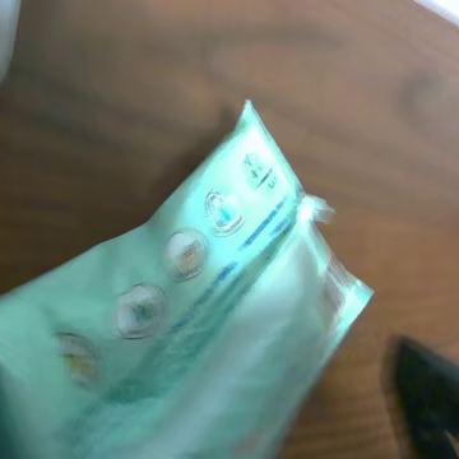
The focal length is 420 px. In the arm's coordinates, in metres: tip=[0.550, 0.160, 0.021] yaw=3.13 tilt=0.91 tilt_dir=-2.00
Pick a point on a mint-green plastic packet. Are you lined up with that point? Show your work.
Mint-green plastic packet: pixel (149, 356)
Where the gripper would land if lowered straight down: (156, 381)
Gap right in the picture: about -0.002 m
Gap up in the picture: about 0.006 m
Picture right, in the arm's axes = (cos(yaw), sin(yaw)) = (cos(3.13), sin(3.13)) = (-1.000, 0.012)
Picture up, in the arm's axes = (-sin(yaw), cos(yaw)) = (-0.012, -1.000)
Move = gap right * picture right + gap up * picture up = -0.002 * (-1.000, 0.012) + 0.006 * (-0.012, -1.000) = (0.002, -0.006) m
Target = tip + move = (0.550, 0.160) + (0.002, -0.006) = (0.552, 0.154) m
Distance to move = sqrt(0.002^2 + (-0.006)^2) = 0.006 m
Lined up (within 0.02 m)? 0.006 < 0.02, so yes
